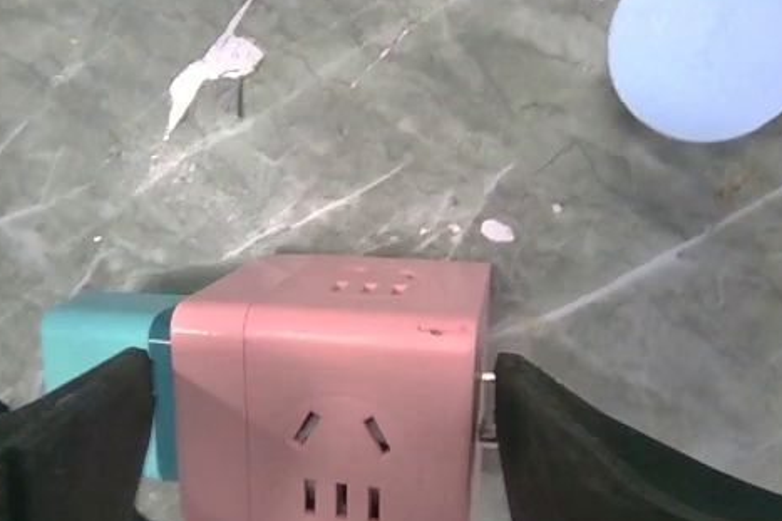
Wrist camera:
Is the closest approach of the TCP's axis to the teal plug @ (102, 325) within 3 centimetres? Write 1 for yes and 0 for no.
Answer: 0
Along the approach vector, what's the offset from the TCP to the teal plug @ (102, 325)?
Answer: Still 0.6 inches.
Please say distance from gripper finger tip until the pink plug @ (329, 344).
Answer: The pink plug @ (329, 344) is 0.7 inches away.
